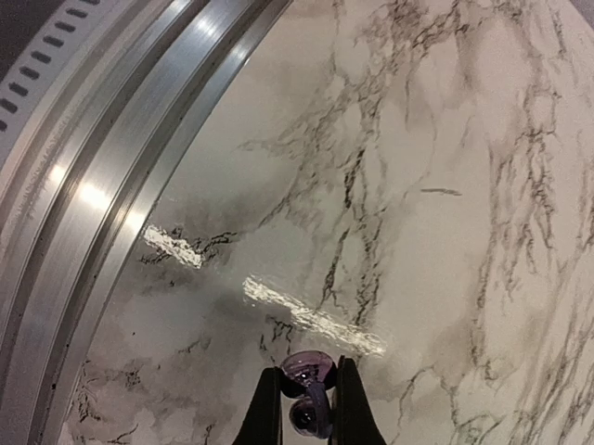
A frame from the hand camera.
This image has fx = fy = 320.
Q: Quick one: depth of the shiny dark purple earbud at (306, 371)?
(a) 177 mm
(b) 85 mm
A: b
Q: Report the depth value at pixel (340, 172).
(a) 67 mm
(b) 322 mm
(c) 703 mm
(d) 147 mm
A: d
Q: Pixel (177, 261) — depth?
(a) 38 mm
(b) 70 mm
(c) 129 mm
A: c
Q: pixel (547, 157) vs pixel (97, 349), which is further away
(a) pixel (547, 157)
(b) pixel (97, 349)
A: a
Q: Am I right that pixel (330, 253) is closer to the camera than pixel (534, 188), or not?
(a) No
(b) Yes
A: b
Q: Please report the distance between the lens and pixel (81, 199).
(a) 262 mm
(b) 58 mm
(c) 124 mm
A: c
